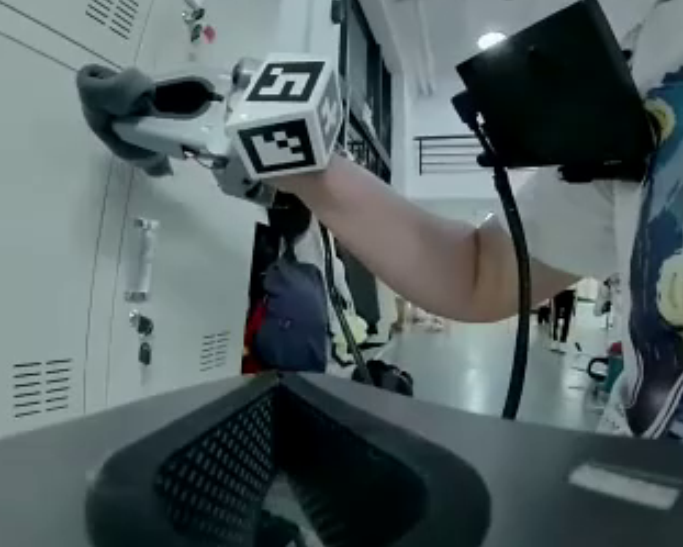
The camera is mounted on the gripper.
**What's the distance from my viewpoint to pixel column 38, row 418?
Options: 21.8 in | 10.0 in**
10.0 in

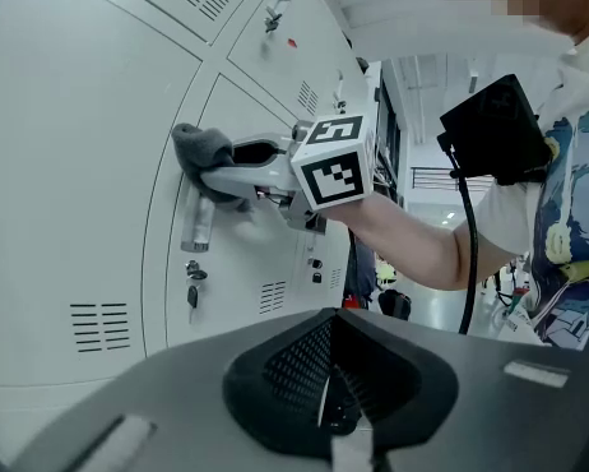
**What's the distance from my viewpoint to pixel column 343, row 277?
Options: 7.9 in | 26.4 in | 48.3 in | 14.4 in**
26.4 in

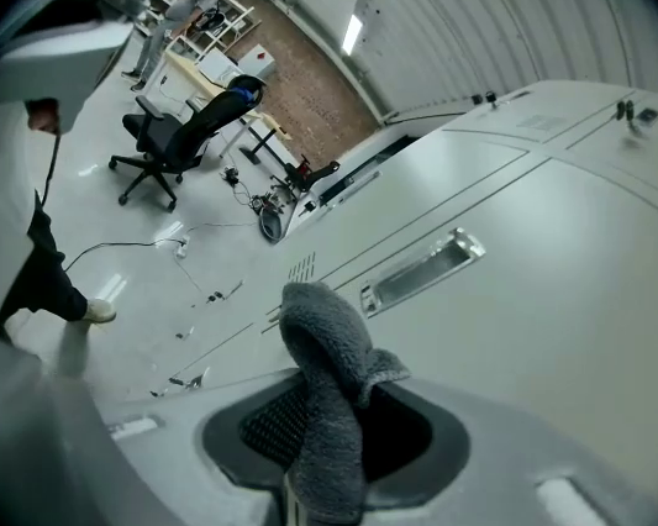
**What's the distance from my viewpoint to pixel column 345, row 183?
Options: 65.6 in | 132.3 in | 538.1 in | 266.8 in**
132.3 in

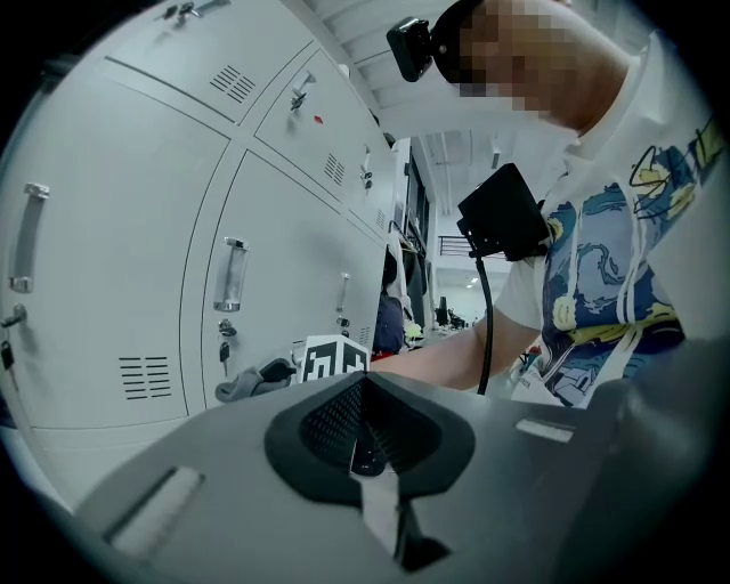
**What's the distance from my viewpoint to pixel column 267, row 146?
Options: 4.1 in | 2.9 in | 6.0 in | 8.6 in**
8.6 in

